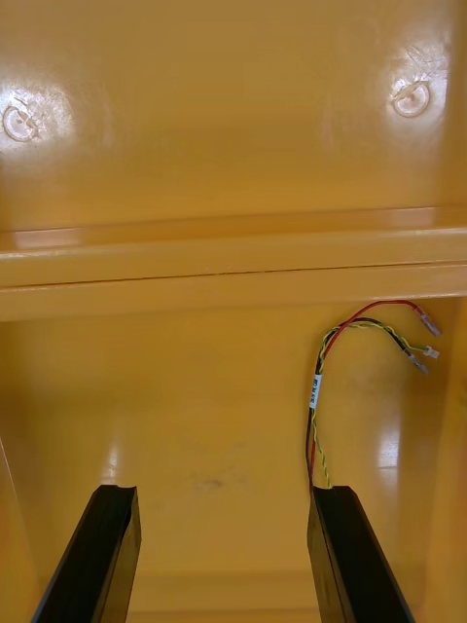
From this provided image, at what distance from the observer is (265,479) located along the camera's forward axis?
0.878ft

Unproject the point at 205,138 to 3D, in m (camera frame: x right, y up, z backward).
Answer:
(-0.010, 0.093, -0.206)

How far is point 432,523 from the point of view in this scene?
0.912ft

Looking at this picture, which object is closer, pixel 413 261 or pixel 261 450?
pixel 413 261

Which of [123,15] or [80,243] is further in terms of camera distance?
[123,15]

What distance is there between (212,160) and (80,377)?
0.156 m

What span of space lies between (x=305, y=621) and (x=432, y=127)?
1.189ft

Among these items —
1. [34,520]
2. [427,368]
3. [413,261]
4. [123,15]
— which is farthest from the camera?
[34,520]

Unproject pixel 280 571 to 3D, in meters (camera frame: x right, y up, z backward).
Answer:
(0.043, -0.200, -0.292)

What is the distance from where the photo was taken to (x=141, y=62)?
0.195 metres

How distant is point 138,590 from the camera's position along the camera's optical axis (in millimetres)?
299

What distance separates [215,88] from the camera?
0.198m

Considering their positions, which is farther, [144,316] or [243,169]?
[144,316]

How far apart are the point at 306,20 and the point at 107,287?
16.4 cm

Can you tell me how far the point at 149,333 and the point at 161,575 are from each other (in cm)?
19.9

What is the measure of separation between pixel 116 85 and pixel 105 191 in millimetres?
54

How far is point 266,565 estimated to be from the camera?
29.0 cm

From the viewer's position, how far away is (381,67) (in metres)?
0.195

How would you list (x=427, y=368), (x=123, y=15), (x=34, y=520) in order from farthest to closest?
(x=34, y=520) > (x=427, y=368) > (x=123, y=15)

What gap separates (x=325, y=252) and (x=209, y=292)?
5.1 cm

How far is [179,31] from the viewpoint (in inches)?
7.52

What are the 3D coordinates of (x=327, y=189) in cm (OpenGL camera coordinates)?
(5.7, 6.8, -21.3)

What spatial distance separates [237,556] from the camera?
288 millimetres
